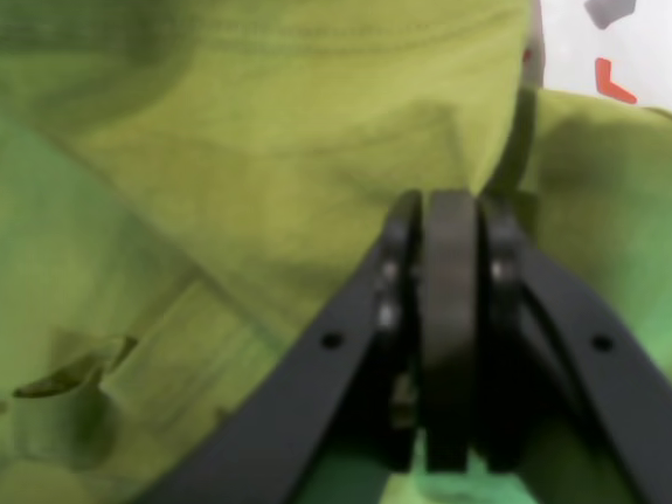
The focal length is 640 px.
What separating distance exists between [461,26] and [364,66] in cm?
2.2

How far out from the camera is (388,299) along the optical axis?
91 mm

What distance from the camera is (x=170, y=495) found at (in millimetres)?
64

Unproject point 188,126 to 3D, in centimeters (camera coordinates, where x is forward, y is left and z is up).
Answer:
(15.4, 3.1, 2.8)

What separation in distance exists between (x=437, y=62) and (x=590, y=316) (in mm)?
67

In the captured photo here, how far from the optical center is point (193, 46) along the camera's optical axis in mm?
149

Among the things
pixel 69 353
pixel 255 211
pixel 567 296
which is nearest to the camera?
pixel 567 296

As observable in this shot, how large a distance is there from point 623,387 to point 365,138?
0.270 ft

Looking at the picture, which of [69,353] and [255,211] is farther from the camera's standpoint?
[69,353]

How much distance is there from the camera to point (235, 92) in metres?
0.15

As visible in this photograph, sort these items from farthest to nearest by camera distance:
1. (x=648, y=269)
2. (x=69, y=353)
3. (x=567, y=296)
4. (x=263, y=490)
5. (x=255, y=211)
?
(x=69, y=353)
(x=255, y=211)
(x=648, y=269)
(x=567, y=296)
(x=263, y=490)

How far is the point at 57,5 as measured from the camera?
0.15 meters

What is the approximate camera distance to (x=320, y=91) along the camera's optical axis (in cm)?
14.1

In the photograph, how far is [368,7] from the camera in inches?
5.25

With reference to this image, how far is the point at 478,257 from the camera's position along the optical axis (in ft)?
0.32

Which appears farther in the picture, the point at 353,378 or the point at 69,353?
the point at 69,353

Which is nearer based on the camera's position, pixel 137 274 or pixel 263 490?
pixel 263 490

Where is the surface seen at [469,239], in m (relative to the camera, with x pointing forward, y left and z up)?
(0.095, -0.020, 0.002)

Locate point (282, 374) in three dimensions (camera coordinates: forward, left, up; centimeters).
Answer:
(8.0, 0.6, -1.5)

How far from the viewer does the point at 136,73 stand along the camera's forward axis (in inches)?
6.08

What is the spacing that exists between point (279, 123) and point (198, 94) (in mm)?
20

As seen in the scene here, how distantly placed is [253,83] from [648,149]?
8.4cm
